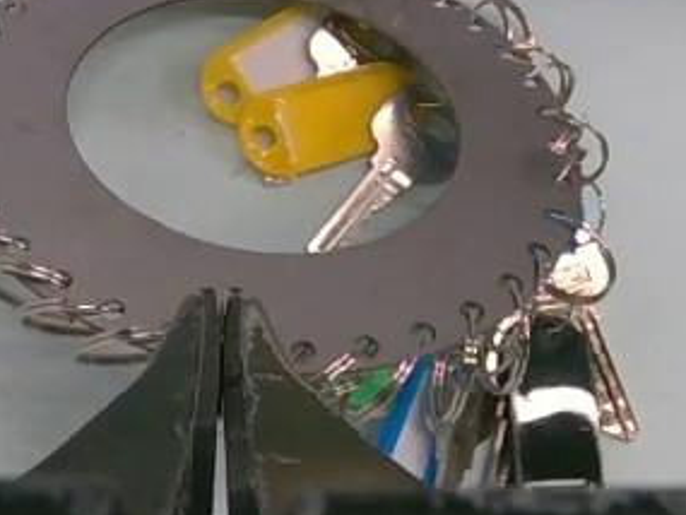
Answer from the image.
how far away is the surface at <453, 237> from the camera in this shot roughly 18.9 cm
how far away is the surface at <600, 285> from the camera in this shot roughly 23.2 cm
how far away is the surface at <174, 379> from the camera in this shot roughly 10.7 cm
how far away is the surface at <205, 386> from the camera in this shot roughly 10.7 cm
